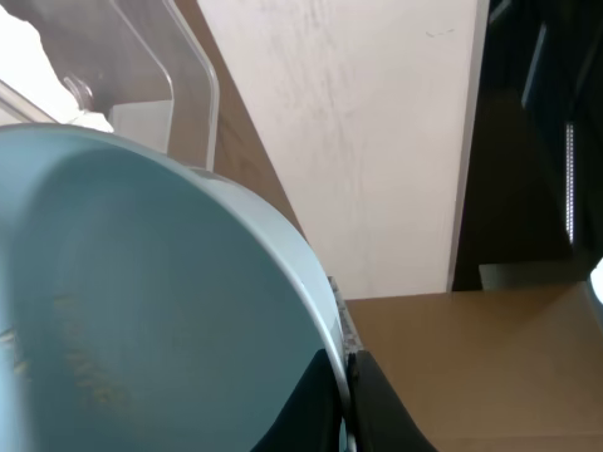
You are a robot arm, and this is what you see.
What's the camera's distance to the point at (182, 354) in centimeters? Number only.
14.3
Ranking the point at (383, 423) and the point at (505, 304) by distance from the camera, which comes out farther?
point at (505, 304)
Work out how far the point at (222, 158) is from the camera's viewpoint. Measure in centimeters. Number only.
56.4
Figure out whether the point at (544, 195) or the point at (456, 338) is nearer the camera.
point at (544, 195)
